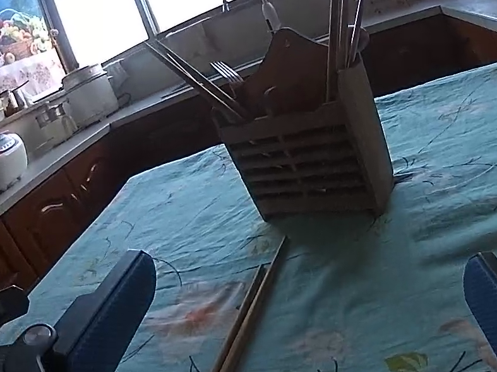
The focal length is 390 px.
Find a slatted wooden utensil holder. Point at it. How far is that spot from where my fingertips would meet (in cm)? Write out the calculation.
Where the fingertips would meet: pixel (310, 249), depth ≈ 12.9 cm
Slatted wooden utensil holder: pixel (324, 157), depth ≈ 35.4 cm
Forward = object depth - fingertip depth = 35.4 - 12.9 = 22.5 cm
Right of the fingertips ≈ 1.5 cm
Down from the fingertips ≈ -2.2 cm
Total distance = √(forward² + right² + down²) = √(22.5² + 1.5² + (-2.2)²) = 22.7 cm
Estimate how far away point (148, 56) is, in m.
1.99
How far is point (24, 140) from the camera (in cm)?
157.7
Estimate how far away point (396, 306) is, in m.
0.24
